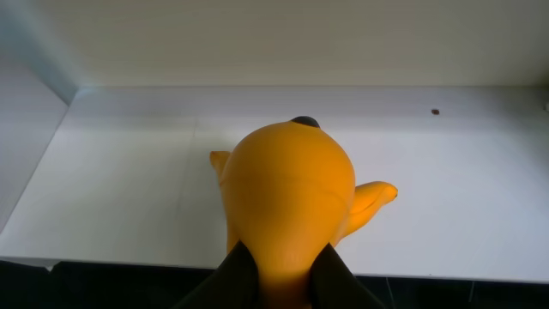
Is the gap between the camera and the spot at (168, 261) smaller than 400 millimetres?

Yep

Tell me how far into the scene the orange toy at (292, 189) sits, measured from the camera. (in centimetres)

It's 7.6 centimetres away.

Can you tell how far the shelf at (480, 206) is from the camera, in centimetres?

23.7 centimetres.

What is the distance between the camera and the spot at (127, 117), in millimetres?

The camera is 311 millimetres from the spot at (127, 117).

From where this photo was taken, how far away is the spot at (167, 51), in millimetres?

Around 286 millimetres.

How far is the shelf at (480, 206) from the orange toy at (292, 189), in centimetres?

About 24.2 centimetres, straight-line.

